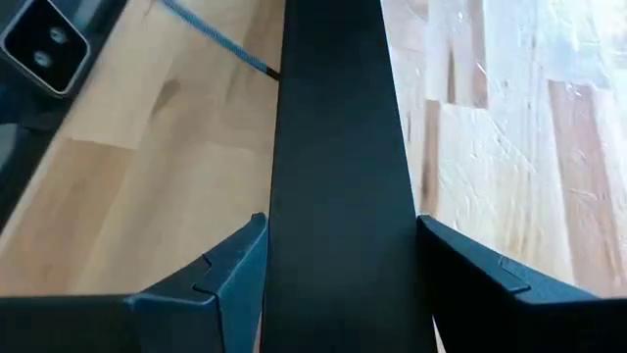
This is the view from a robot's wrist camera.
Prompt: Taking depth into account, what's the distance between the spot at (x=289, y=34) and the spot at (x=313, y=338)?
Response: approximately 0.125 metres

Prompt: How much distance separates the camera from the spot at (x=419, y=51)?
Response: approximately 0.233 metres

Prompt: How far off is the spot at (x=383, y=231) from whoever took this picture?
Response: approximately 0.097 metres

